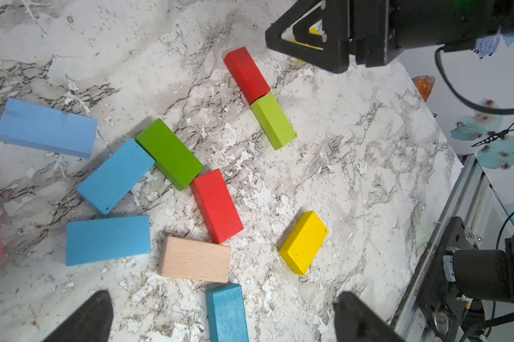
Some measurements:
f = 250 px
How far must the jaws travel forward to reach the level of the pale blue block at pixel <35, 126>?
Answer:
11.5 cm
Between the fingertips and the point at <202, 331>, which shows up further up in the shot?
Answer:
The fingertips
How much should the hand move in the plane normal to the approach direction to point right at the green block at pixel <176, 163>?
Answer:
4.0 cm to the left, 2.1 cm down
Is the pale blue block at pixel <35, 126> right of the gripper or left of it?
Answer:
Left
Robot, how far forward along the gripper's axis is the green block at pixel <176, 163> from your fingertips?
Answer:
14.1 cm
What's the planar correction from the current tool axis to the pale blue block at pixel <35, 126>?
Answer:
13.7 cm to the left, 2.2 cm up
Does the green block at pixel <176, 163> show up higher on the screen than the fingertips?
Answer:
Yes
